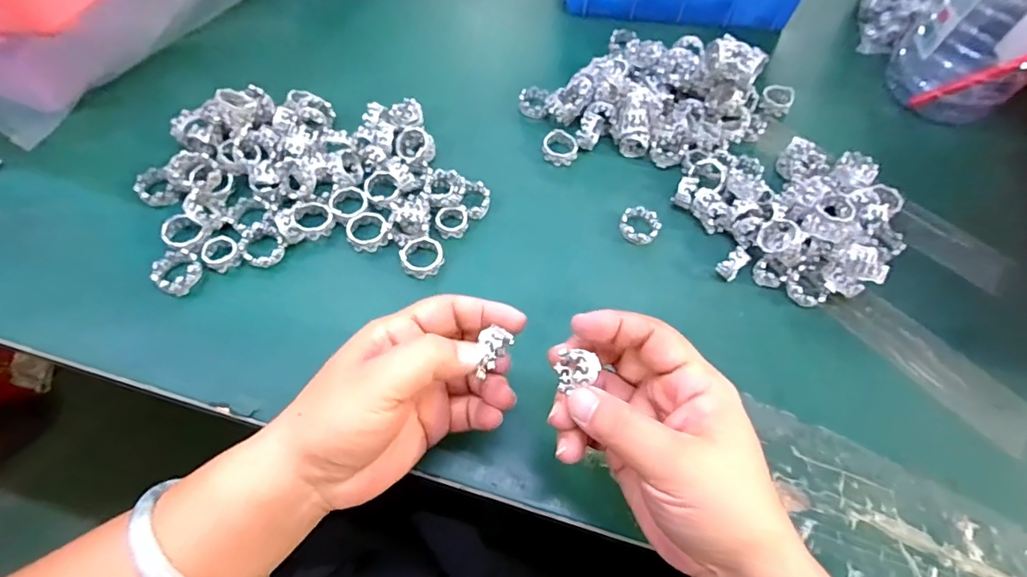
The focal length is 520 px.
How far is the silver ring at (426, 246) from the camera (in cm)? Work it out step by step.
Endpoints: (399, 257), (444, 257)
Real size ≈ 3.1 cm
Apparent size = 444 - 399 = 45 px
Depth = focal length * real size / apparent size = 520 * 3.1 / 45 = 35.8 cm
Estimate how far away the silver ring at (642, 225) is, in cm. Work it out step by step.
Endpoints: (618, 225), (662, 225)
Real size ≈ 3.2 cm
Apparent size = 662 - 618 = 44 px
Depth = focal length * real size / apparent size = 520 * 3.2 / 44 = 37.8 cm
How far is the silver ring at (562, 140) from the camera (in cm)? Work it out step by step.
Endpoints: (541, 147), (579, 147)
Real size ≈ 3.0 cm
Apparent size = 579 - 541 = 38 px
Depth = focal length * real size / apparent size = 520 * 3.0 / 38 = 41.1 cm
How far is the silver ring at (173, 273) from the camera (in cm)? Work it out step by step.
Endpoints: (150, 273), (203, 273)
Real size ≈ 3.5 cm
Apparent size = 203 - 150 = 53 px
Depth = focal length * real size / apparent size = 520 * 3.5 / 53 = 34.3 cm
